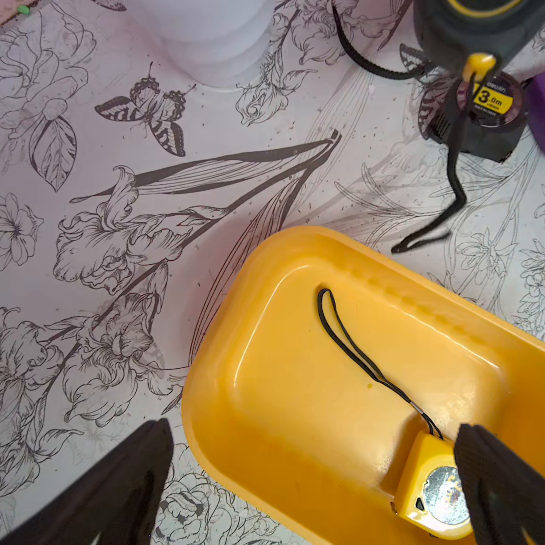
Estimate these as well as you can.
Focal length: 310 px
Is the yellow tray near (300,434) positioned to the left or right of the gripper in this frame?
Left.

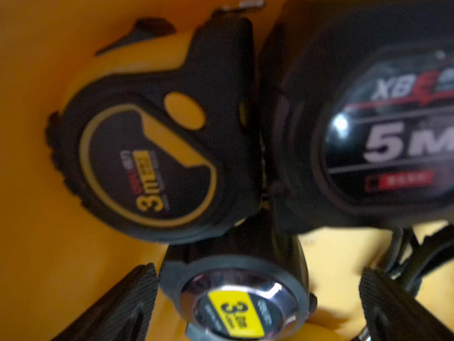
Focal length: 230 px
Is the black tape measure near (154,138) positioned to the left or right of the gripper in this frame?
Left.

